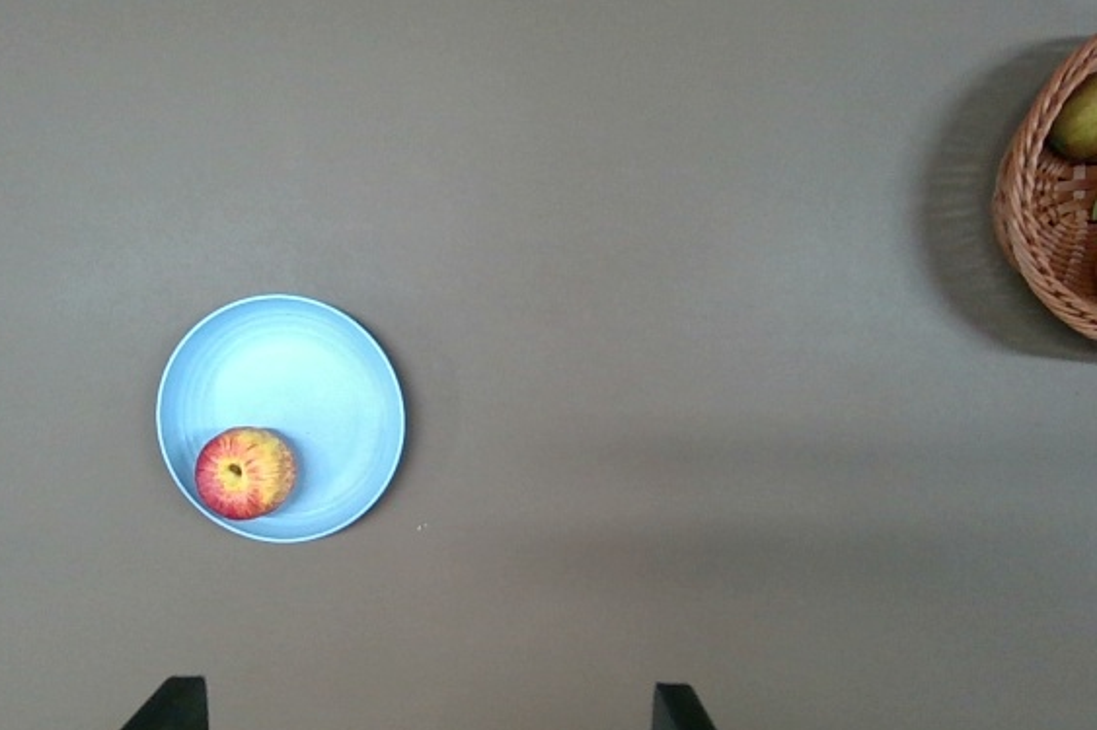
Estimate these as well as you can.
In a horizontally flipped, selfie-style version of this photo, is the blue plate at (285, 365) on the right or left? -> Right
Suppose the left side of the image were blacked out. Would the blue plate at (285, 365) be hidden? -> Yes
